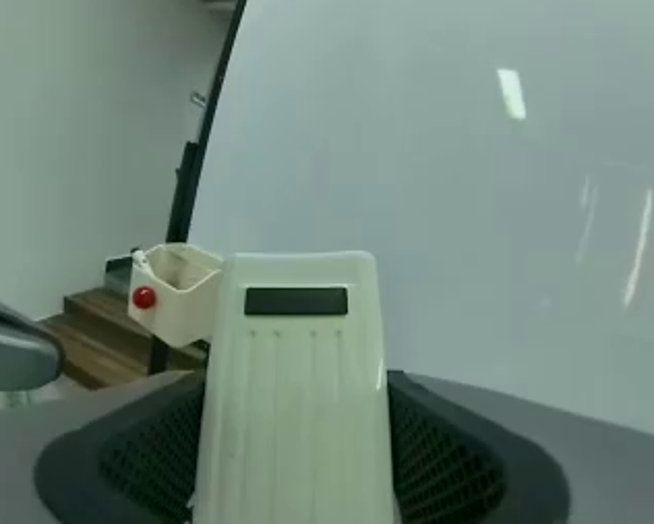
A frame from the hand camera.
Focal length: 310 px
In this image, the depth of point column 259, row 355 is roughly 8.9cm.
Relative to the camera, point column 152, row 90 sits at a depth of 178.6cm.
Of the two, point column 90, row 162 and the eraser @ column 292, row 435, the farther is point column 90, row 162.
